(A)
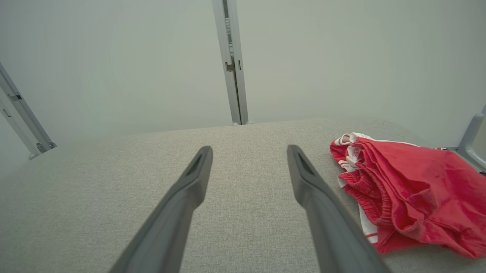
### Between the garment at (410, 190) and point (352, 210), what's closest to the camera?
The garment at (410, 190) is in front.

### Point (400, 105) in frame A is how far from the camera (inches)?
29.5 inches from the camera.

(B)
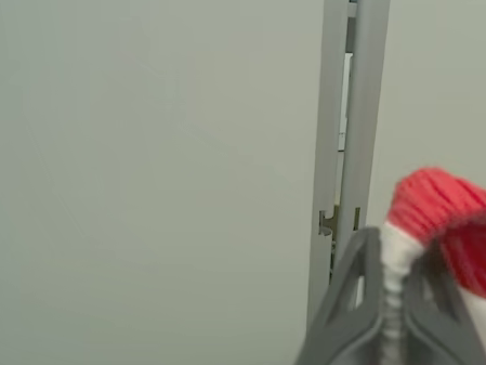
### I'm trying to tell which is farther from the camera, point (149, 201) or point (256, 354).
Point (256, 354).

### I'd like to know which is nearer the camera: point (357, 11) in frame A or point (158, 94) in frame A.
Point (357, 11) in frame A is nearer the lens.

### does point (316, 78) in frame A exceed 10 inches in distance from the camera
Yes

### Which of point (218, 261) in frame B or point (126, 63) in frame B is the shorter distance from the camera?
The nearer one is point (126, 63) in frame B.

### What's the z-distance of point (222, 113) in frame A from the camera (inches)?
32.5 inches from the camera.

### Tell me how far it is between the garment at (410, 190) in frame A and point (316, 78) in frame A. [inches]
About 24.3 inches.

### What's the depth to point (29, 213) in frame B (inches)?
I'd say 24.0 inches.

